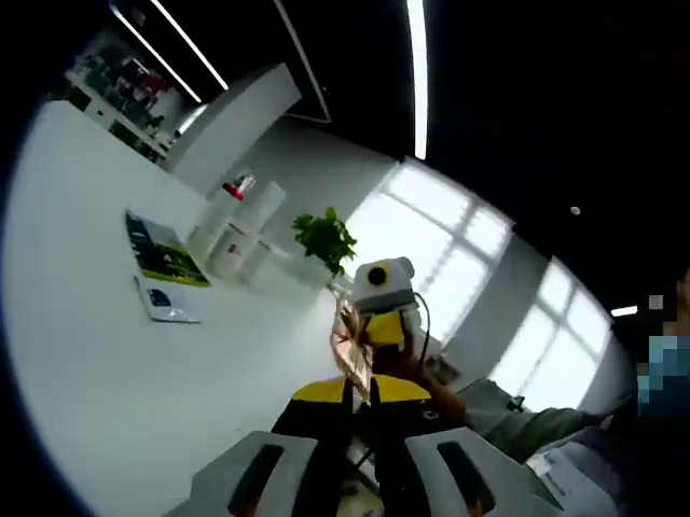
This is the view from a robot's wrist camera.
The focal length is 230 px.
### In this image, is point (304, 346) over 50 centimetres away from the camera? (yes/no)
No

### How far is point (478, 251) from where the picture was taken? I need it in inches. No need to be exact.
92 inches

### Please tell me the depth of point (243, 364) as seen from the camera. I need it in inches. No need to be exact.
7 inches

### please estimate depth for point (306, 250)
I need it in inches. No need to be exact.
39 inches

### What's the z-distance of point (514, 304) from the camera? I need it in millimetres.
2097 millimetres

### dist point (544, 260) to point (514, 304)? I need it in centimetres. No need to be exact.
76 centimetres

